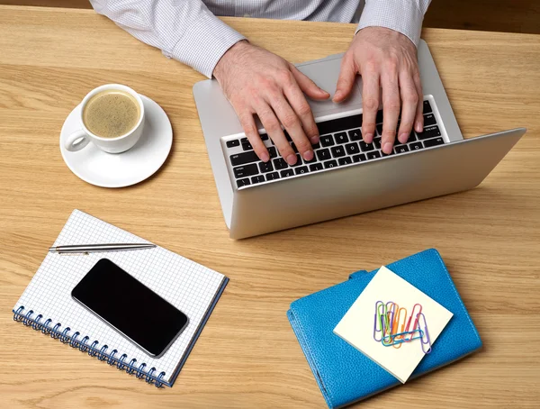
what depth is the smartphone at

38.6 inches

Say the depth of the spiral notebook.

39.5 inches

Estimate how far from the lens the white saucer is.

40.9 inches

